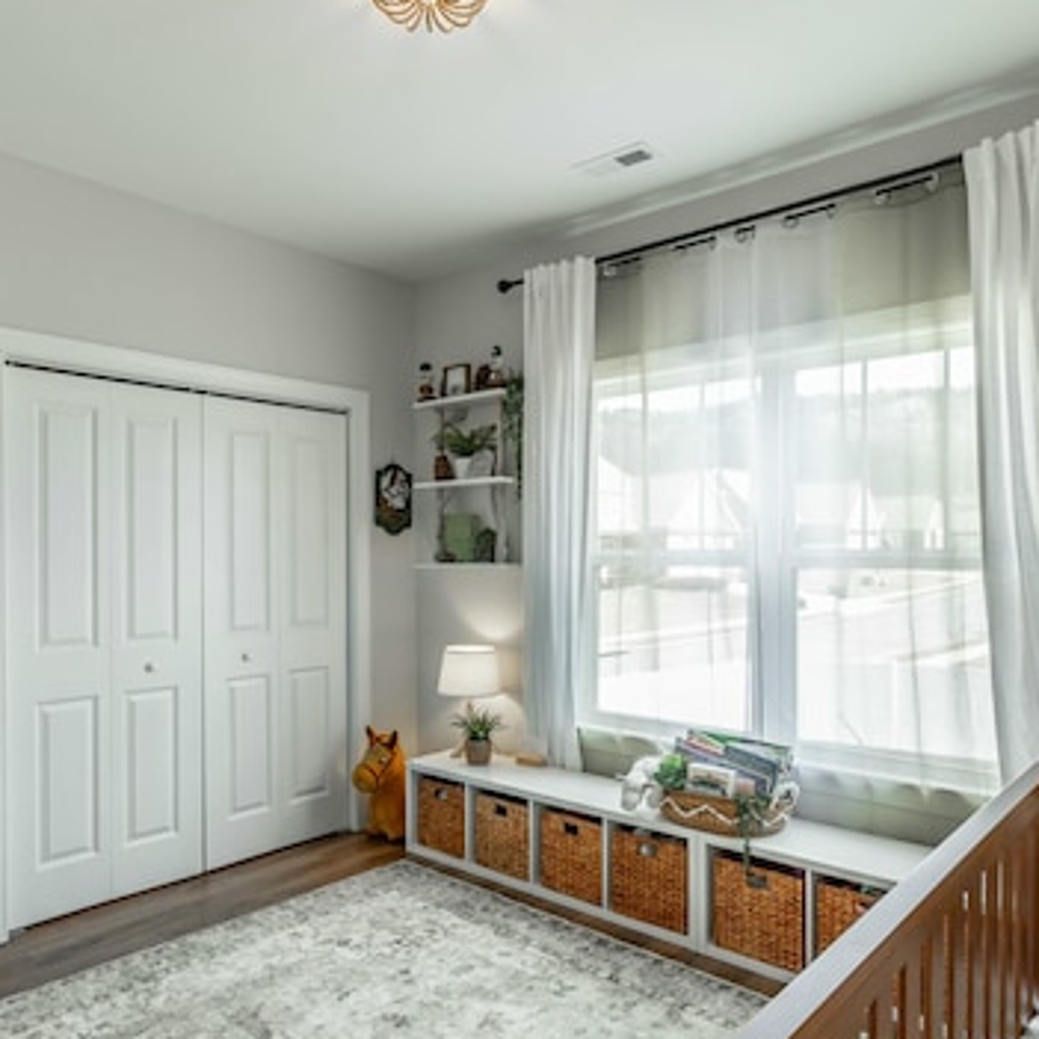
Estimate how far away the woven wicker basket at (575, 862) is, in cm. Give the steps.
Edge pixels: (571, 812), (571, 898)
Physical size ~ 32.5 cm
Apparent size = 898 - 812 = 86 px
Focal length ~ 870 px
Distance from the camera = focal length * physical size / apparent size = 870 * 32.5 / 86 = 328.8 cm
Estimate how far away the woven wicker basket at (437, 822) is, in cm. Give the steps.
Edge pixels: (441, 778), (439, 852)
Physical size ~ 31.7 cm
Apparent size = sqrt((441 - 439)**2 + (852 - 778)**2) = 74 px
Distance from the camera = focal length * physical size / apparent size = 870 * 31.7 / 74 = 372.7 cm
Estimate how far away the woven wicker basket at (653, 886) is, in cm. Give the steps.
Edge pixels: (648, 829), (648, 925)
Physical size ~ 33.2 cm
Apparent size = 925 - 829 = 96 px
Distance from the camera = focal length * physical size / apparent size = 870 * 33.2 / 96 = 300.9 cm
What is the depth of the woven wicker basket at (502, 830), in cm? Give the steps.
Edge pixels: (502, 794), (502, 875)
Physical size ~ 32.2 cm
Apparent size = 875 - 794 = 81 px
Distance from the camera = focal length * physical size / apparent size = 870 * 32.2 / 81 = 345.9 cm
